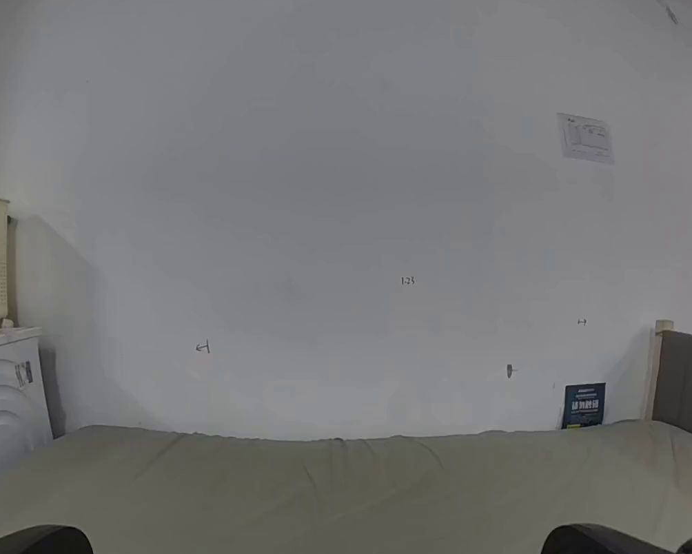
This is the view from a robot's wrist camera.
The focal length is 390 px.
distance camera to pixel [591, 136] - 118.0 cm.
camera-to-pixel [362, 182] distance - 118.1 cm.
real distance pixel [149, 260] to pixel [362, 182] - 72.3 cm.
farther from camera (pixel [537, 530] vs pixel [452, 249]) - Pixel [452, 249].
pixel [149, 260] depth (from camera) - 118.0 cm.
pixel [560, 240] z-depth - 117.5 cm.
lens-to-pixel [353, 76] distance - 118.5 cm.
